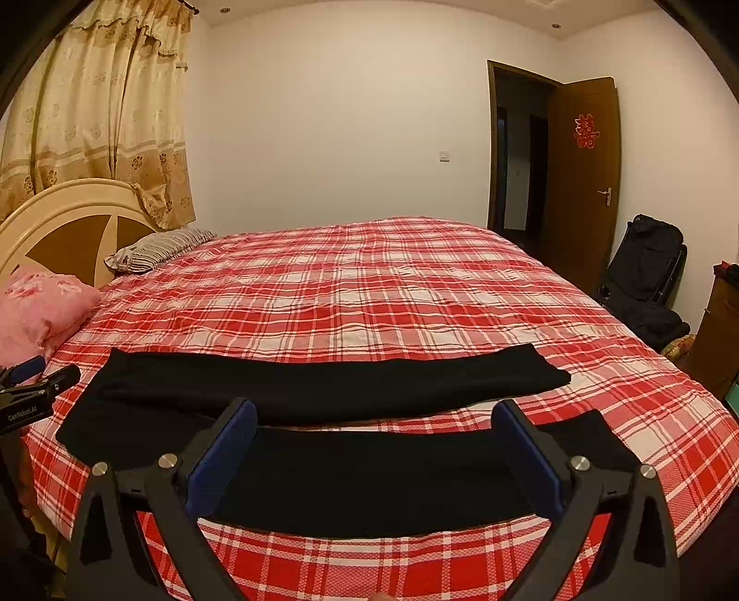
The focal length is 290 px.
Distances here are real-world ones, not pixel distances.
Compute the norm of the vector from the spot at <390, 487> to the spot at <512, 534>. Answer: ~13.2 centimeters.
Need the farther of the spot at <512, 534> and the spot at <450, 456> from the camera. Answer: The spot at <450, 456>.
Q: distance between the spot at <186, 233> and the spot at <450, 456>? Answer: ~160.9 centimeters.
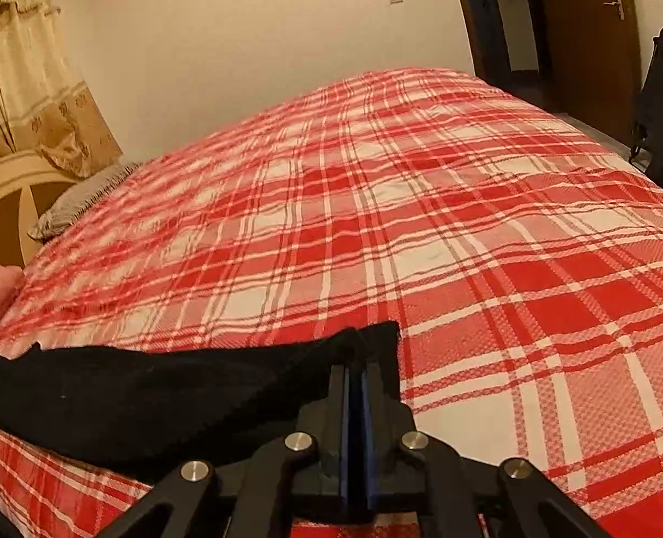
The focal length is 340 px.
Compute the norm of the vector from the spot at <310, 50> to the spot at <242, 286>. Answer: ~212.5 centimeters.
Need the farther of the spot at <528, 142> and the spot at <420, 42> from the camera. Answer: The spot at <420, 42>.
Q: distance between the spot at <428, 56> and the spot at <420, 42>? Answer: ~11.5 centimeters.
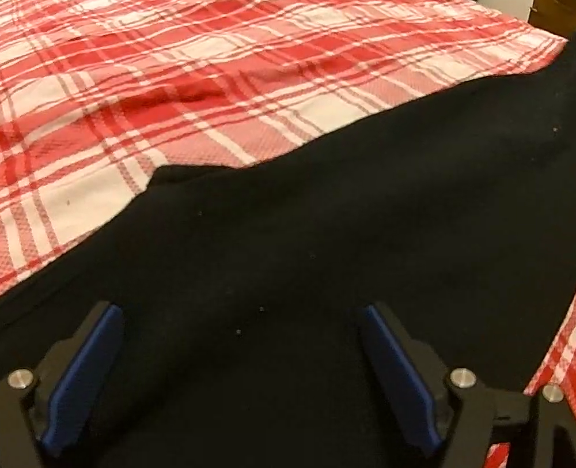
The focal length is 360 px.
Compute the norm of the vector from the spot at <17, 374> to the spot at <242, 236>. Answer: ~8.8 centimeters.
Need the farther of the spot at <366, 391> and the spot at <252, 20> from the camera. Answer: The spot at <252, 20>.
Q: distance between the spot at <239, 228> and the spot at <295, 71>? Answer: ~18.9 centimeters.
